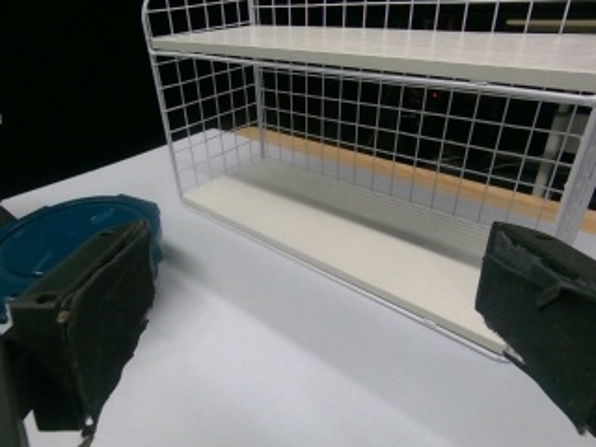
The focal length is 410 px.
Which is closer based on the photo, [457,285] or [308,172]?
[457,285]

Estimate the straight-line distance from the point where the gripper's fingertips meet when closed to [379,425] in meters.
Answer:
0.198

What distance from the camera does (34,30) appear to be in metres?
0.831

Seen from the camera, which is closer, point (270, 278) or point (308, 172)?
point (270, 278)

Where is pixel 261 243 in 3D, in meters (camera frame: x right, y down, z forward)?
(-0.040, 0.021, 0.437)

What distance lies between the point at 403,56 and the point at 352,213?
8.42 inches

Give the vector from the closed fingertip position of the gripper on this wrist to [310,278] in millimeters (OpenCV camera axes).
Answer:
(9, 46, 273)

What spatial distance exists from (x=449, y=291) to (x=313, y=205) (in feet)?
0.617

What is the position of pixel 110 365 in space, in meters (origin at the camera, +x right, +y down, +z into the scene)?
(-0.035, 0.027, 0.073)

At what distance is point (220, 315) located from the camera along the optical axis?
34.6 centimetres

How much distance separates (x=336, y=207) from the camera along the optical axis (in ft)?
1.549

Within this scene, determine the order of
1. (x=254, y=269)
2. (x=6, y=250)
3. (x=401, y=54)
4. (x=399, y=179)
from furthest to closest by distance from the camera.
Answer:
(x=399, y=179), (x=254, y=269), (x=6, y=250), (x=401, y=54)

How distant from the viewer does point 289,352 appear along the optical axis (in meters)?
0.311

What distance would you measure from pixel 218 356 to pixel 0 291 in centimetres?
16.9

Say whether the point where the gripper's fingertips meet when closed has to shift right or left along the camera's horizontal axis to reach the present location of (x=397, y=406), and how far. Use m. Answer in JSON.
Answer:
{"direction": "right", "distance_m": 0.063}

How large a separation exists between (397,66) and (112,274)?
0.249 m

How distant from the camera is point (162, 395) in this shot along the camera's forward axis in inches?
10.96

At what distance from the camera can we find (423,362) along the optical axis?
0.302 metres

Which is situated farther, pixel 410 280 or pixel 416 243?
pixel 416 243

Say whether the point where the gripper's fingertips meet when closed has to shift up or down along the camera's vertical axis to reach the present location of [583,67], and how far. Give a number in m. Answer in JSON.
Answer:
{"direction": "up", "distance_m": 0.090}

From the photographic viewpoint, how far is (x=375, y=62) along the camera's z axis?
0.280 meters

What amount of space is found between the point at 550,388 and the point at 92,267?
8.6 centimetres

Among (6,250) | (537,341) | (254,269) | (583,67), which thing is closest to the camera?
(537,341)

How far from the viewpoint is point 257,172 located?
22.17 inches

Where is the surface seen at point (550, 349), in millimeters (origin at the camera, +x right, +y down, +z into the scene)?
(47, 23, 77)

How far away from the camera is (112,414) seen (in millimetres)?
266
